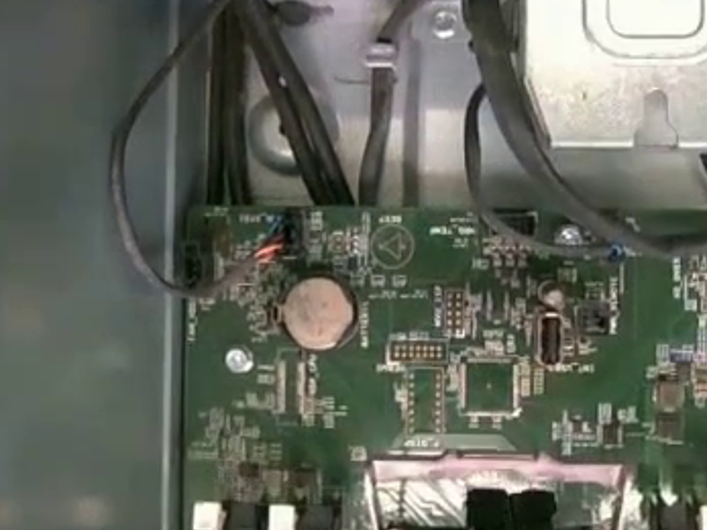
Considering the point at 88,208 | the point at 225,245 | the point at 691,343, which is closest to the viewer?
the point at 88,208

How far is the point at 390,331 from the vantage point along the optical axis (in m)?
0.234

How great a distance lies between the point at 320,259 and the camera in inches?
9.32

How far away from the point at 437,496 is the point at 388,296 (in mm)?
58

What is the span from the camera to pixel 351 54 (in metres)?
0.250

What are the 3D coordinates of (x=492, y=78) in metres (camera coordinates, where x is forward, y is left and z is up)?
(0.158, -0.028, 0.037)

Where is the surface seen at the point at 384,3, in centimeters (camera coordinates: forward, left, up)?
(24.0, -0.9, 7.9)

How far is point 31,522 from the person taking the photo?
173mm

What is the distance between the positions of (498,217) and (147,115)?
0.098 m

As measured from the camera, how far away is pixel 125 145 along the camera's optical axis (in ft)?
0.665

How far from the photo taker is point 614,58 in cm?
14.2

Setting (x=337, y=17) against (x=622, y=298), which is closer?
(x=622, y=298)

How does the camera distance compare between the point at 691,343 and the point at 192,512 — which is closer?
the point at 691,343

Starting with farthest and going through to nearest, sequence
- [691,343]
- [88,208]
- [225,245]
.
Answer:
[225,245], [691,343], [88,208]

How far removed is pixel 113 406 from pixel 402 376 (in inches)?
3.02

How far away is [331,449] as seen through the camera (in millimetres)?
238

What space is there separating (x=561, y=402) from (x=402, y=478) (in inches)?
1.98

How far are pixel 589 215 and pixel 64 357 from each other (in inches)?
4.69

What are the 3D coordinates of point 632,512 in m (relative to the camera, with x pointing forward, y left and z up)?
(0.224, -0.079, -0.070)

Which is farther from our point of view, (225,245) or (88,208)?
(225,245)

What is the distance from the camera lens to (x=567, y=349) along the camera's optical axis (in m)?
0.226

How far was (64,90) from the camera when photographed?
17.9cm

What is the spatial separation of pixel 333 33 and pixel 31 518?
0.155 m
